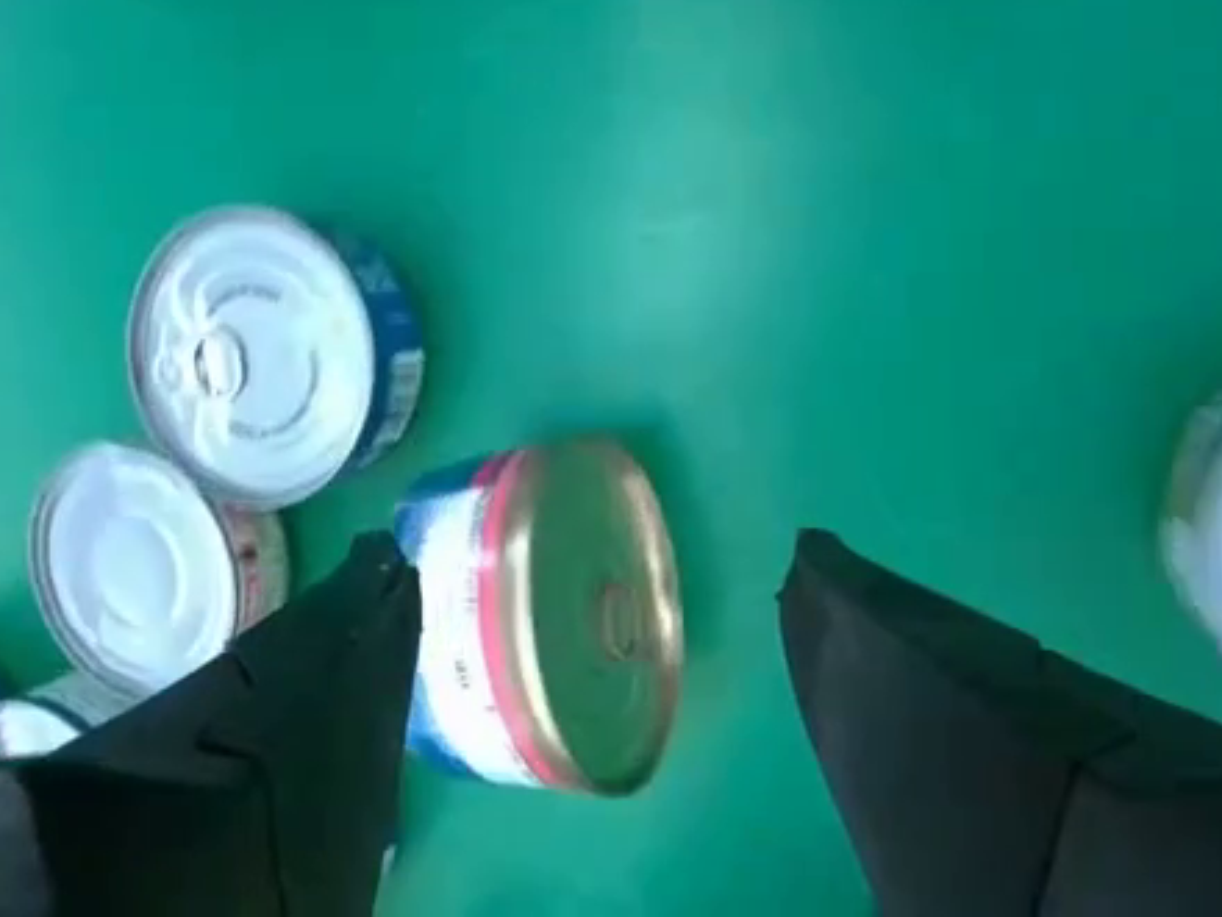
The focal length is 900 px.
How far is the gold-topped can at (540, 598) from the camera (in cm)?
19.3
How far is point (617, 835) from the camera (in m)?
0.275
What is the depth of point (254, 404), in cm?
26.2
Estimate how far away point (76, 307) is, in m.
0.323
